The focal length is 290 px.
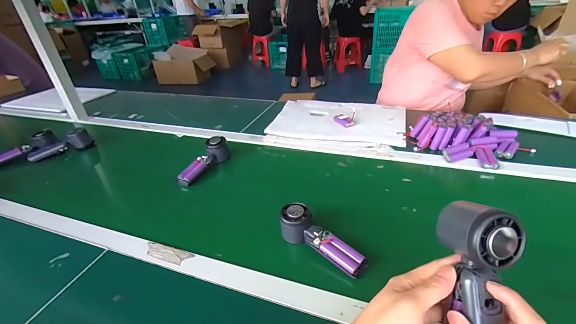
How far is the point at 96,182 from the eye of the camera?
102.3cm

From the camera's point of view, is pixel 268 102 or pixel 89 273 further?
pixel 268 102

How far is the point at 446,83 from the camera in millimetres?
994

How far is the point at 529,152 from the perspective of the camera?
68.2 centimetres

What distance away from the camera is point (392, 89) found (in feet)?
3.592

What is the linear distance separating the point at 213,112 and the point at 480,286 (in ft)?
3.108

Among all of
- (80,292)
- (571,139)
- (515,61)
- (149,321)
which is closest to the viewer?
(80,292)

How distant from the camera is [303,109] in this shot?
38.32 inches

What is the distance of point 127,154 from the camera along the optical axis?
985mm

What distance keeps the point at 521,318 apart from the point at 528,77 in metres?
1.238

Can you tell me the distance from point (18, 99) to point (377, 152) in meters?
1.506

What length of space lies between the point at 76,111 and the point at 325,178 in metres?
0.980

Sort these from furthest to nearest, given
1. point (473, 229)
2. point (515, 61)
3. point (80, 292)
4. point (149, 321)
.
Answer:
1. point (515, 61)
2. point (149, 321)
3. point (80, 292)
4. point (473, 229)

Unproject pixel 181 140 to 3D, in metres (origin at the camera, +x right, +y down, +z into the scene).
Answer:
(-0.339, -0.070, 0.925)

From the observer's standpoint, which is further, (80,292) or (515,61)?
(515,61)

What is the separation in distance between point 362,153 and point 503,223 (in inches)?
19.07

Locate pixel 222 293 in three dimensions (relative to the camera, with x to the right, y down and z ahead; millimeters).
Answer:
(-160, 322, 712)

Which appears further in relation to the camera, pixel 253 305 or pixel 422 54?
pixel 422 54

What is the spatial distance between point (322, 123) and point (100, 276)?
0.668 meters

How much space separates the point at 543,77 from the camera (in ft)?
3.544

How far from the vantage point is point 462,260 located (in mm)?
294

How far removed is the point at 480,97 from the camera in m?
1.339

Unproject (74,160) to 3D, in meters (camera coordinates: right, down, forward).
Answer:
(-0.656, -0.003, 0.892)
